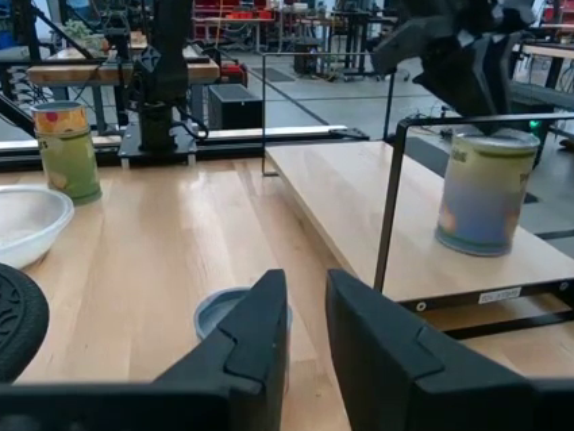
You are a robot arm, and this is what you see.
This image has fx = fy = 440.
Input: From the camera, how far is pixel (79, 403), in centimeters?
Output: About 3.3 centimeters
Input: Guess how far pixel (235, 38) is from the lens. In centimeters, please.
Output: About 441.1 centimeters
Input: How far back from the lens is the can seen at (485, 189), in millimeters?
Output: About 366 millimeters
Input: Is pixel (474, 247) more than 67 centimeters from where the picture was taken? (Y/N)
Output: N
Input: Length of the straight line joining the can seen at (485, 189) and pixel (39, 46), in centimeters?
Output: About 236.9 centimeters
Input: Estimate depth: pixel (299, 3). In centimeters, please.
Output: About 431.1 centimeters
